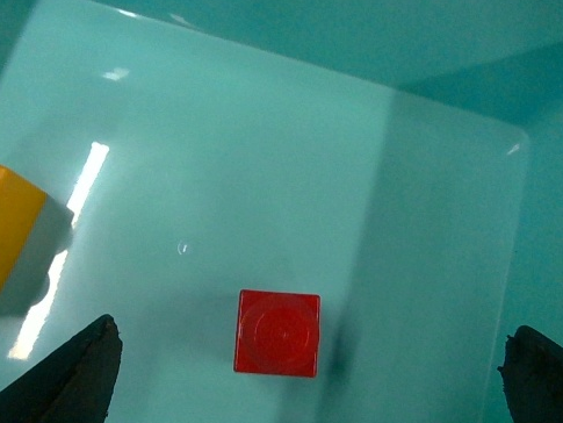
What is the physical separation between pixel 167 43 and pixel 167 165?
65 millimetres

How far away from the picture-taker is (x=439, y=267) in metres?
0.230

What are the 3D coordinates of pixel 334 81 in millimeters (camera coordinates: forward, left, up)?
(246, -27, 67)

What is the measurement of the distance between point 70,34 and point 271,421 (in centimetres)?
21.7

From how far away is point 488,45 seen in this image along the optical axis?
0.195 meters

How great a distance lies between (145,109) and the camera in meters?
0.238

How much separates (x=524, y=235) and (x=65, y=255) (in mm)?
214

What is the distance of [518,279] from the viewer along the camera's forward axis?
0.216 m

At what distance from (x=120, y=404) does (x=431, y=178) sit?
7.25 inches

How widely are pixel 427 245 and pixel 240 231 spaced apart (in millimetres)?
93

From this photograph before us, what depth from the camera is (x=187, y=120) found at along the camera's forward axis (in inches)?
9.39

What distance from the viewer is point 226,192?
0.230m

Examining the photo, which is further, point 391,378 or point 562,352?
point 391,378

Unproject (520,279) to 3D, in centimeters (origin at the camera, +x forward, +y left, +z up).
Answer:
(21.4, -10.9, -3.1)

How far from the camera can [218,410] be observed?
20.3cm

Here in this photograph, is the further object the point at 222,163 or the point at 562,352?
the point at 222,163

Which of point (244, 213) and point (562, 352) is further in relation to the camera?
point (244, 213)

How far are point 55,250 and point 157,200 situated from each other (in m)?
0.052

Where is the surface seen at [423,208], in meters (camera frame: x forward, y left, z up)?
(0.237, -0.071, 0.001)

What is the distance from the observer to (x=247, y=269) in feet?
0.727

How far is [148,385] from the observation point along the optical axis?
203mm
